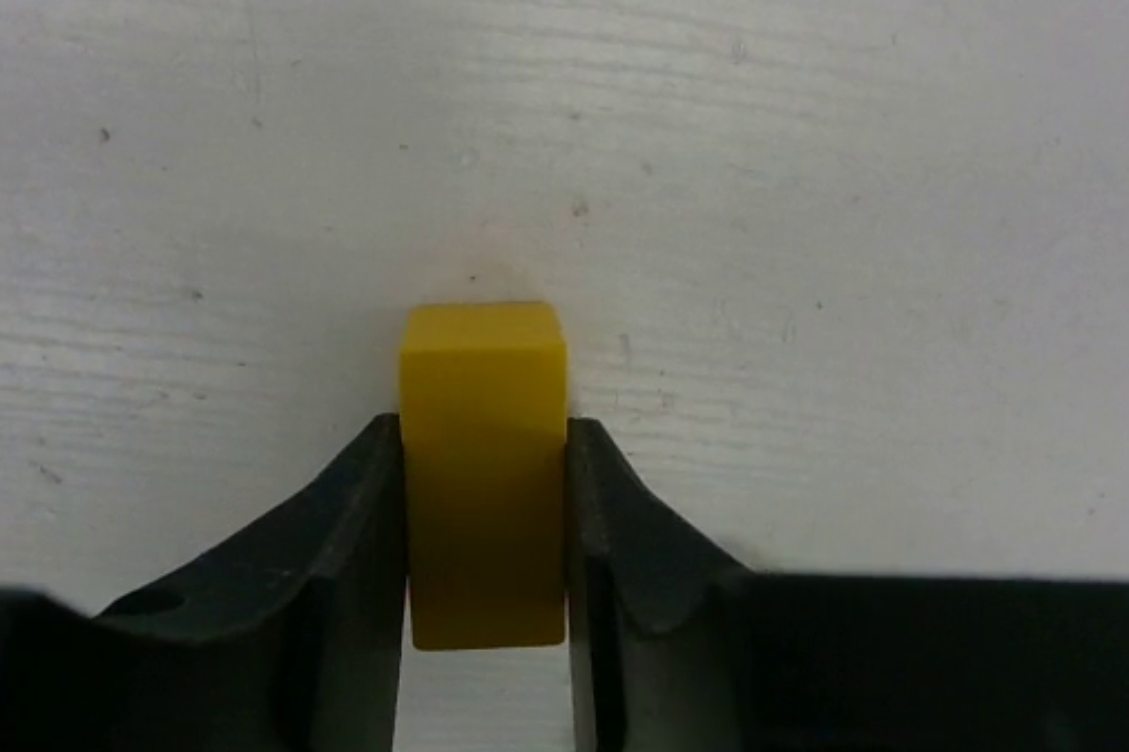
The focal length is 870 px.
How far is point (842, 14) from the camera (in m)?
0.144
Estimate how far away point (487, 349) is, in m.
0.126
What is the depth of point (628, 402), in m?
0.157
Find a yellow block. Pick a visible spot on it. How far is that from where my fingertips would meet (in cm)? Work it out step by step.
Where the fingertips would meet: at (481, 481), depth ≈ 14.8 cm
Yellow block: at (483, 364), depth ≈ 12.6 cm
Ahead = object depth − fingertip depth = 12.6 − 14.8 = -2.2 cm
Right of the fingertips ≈ 0.1 cm
Down from the fingertips ≈ -2.0 cm
Straight-line distance = √(ahead² + right² + down²) = √((-2.2)² + 0.1² + (-2.0)²) = 3.0 cm
